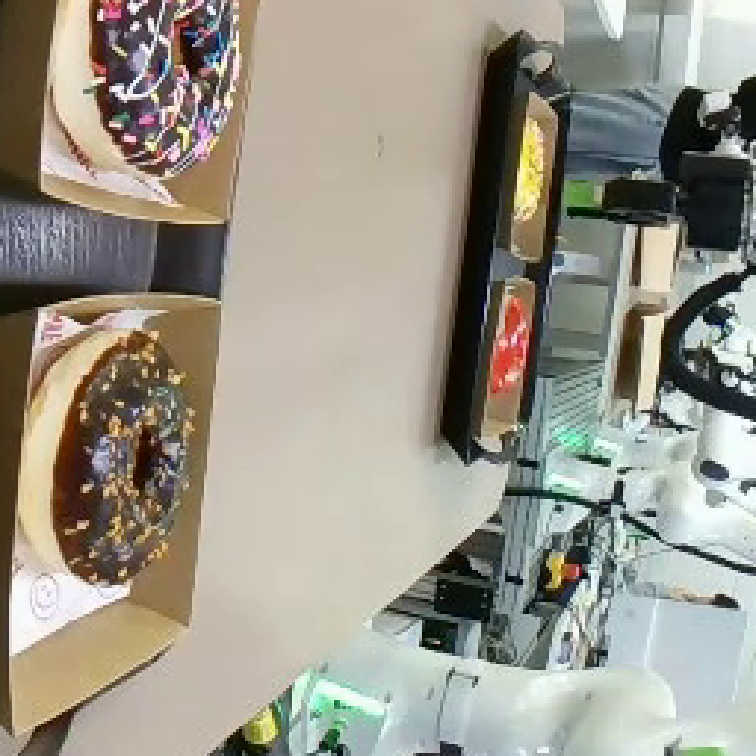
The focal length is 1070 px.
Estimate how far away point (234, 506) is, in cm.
55.5
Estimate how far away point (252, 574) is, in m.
0.591
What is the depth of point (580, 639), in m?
2.896
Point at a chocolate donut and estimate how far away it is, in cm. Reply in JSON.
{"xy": [110, 417], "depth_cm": 36.3}
